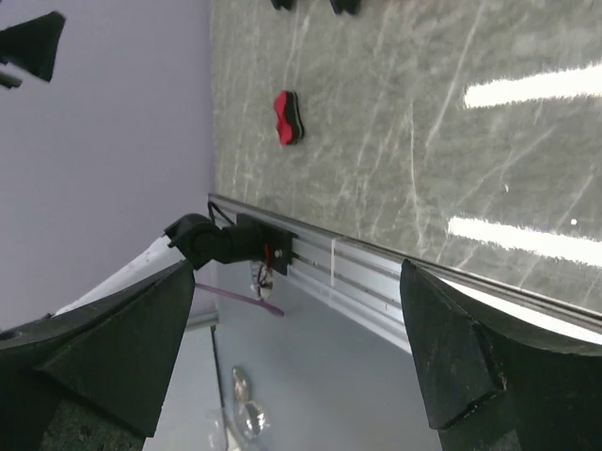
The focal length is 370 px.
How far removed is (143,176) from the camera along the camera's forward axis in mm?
800

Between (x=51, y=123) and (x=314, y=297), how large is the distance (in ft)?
1.995

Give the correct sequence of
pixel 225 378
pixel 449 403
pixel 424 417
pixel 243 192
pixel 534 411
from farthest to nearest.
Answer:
pixel 225 378 → pixel 243 192 → pixel 424 417 → pixel 449 403 → pixel 534 411

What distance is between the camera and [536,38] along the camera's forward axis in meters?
0.248

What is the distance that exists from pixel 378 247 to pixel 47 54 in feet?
1.401

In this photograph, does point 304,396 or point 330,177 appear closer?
point 330,177

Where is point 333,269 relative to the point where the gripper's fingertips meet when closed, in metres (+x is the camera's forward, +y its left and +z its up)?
(0.325, -0.037, -0.040)

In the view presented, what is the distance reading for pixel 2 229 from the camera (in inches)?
27.12

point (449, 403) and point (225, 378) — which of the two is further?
point (225, 378)

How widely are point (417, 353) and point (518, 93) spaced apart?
22.6 cm

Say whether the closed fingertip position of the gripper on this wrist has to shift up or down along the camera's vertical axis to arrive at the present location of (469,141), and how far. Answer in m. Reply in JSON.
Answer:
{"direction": "up", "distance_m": 0.085}

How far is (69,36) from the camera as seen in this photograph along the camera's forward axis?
0.688 meters

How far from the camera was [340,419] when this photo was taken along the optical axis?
486 millimetres

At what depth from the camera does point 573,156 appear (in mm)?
236

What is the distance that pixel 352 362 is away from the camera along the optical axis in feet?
1.495

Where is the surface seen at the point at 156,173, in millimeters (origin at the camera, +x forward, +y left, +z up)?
(812, 335, 111)

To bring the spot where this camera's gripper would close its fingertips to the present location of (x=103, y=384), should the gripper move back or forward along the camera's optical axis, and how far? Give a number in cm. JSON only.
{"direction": "back", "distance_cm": 6.4}

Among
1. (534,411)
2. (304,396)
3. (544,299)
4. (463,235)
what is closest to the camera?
(534,411)

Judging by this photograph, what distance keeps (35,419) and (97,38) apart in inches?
33.05

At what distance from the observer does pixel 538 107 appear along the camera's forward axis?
25.1 cm

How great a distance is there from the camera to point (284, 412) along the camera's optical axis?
630mm

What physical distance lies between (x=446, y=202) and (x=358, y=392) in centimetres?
26.5

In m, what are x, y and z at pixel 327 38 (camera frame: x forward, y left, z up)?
(0.443, -0.023, 0.224)

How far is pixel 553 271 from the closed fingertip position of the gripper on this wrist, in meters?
0.204

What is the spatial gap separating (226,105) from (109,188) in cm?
30.1

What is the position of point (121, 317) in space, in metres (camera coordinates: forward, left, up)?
(0.093, 0.047, -0.024)

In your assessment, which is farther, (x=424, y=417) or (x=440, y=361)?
(x=424, y=417)
